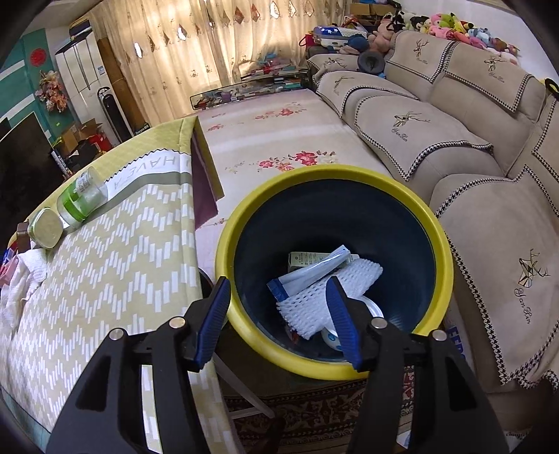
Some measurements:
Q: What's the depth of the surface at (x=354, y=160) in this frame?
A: 1.008 meters
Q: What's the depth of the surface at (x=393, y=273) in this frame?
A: 0.246 meters
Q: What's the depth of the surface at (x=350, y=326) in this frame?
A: 0.076 meters
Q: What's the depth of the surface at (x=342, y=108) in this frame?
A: 1.194 meters
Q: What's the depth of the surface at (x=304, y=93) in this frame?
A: 1.798 meters
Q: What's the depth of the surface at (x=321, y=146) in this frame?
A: 1.130 meters
